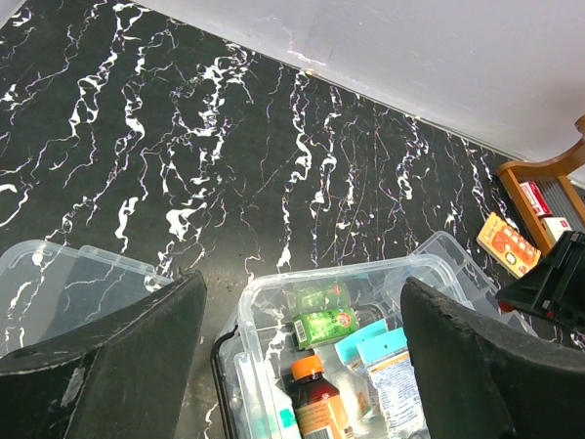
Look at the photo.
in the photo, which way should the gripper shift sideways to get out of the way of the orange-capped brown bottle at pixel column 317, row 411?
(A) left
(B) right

(A)

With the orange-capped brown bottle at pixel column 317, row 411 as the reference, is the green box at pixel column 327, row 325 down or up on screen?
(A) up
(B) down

(A)

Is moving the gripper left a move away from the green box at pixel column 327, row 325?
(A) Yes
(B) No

(A)

